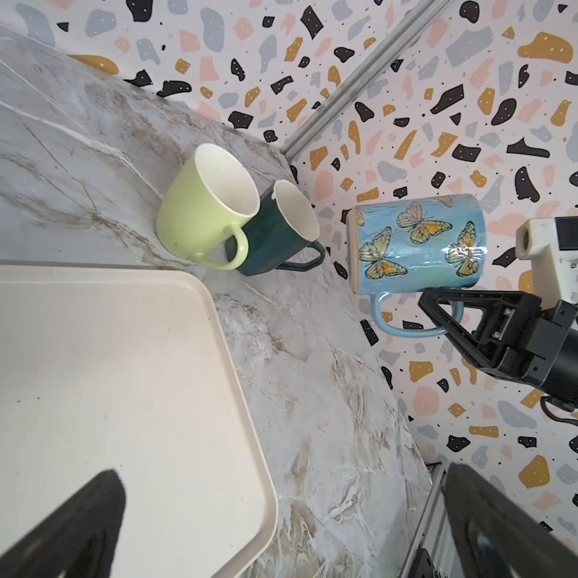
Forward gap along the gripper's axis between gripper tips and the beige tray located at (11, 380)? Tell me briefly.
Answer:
11.2cm along the approach axis.
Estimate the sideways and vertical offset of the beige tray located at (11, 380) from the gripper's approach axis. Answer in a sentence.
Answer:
Move the gripper 18.8cm to the left and 5.6cm down.
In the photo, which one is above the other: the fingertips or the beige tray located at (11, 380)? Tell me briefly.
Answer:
In the photo, the beige tray located at (11, 380) is above the fingertips.
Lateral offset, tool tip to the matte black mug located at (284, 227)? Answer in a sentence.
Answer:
My estimate is 0.3cm to the left.
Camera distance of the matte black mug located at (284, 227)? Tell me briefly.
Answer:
Looks like 37.0cm.
